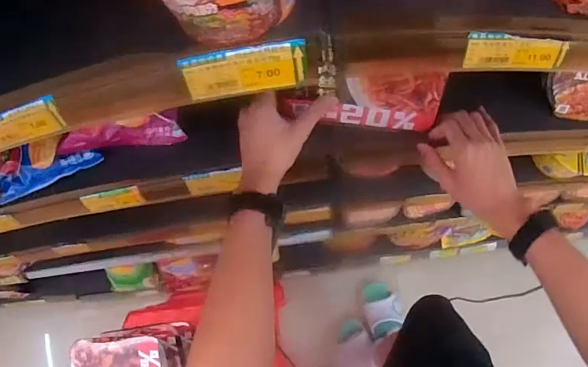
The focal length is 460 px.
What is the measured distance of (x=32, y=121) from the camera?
342 millimetres

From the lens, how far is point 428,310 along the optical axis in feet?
2.858

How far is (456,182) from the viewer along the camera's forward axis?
492mm

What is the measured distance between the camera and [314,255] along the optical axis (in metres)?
1.344

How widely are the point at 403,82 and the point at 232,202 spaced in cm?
21.9

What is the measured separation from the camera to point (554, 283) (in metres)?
0.385

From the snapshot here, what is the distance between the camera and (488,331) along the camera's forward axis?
3.830 meters

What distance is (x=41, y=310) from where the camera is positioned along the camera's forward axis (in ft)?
4.582

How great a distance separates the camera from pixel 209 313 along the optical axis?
15.57 inches

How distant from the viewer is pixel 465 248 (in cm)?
136.7

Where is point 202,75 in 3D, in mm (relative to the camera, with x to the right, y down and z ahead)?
(-68, -80, 327)

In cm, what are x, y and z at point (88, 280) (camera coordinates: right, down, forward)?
(-65.2, 27.7, 131.8)

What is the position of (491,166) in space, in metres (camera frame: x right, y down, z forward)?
(0.212, -0.023, 0.466)
